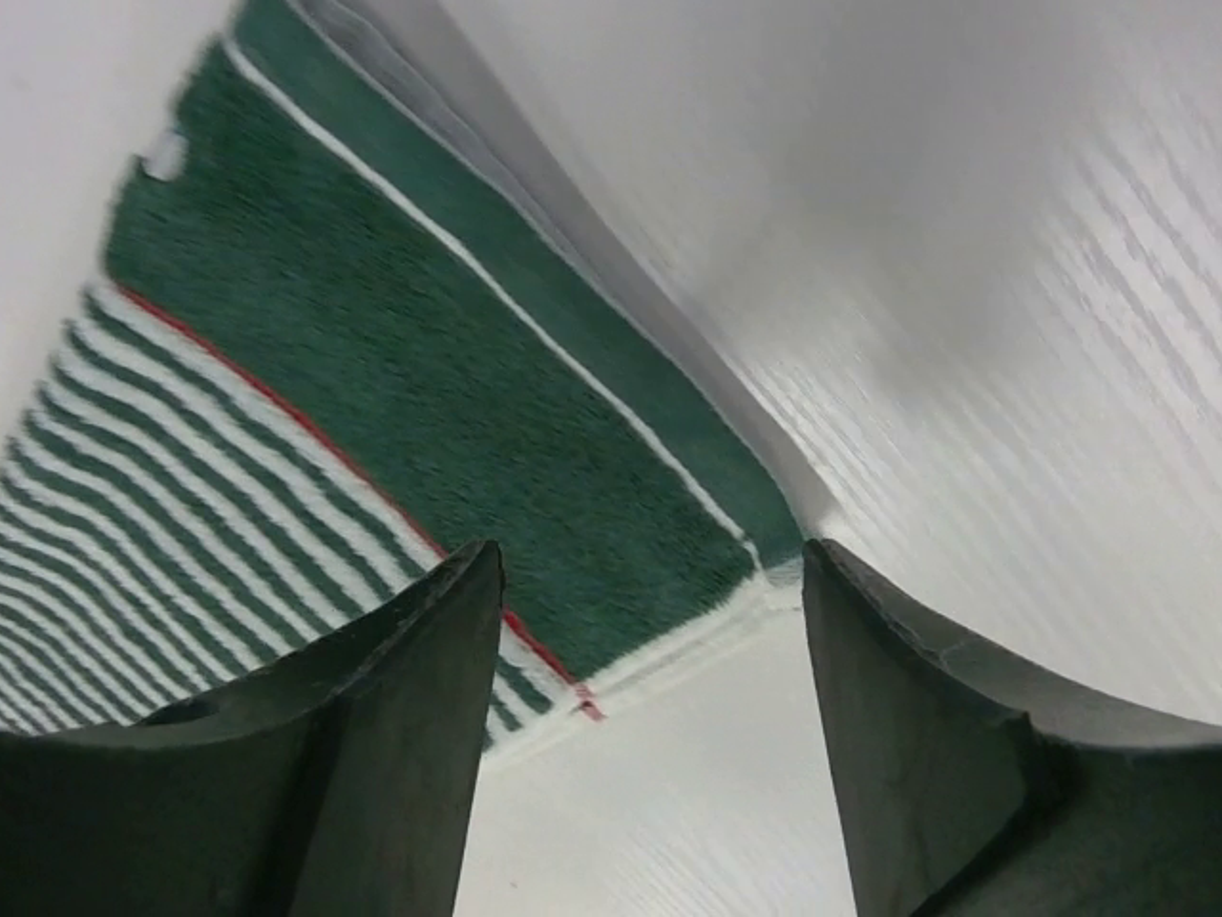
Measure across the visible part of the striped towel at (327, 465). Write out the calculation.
Actual size ~ 21.2 cm
Opposite edges: (63, 337), (705, 649)
Size in pixels = sqrt((705 - 63)**2 + (649 - 337)**2) = 714 px
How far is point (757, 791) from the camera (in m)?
0.243
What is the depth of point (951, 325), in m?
0.163
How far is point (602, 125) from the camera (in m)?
0.166
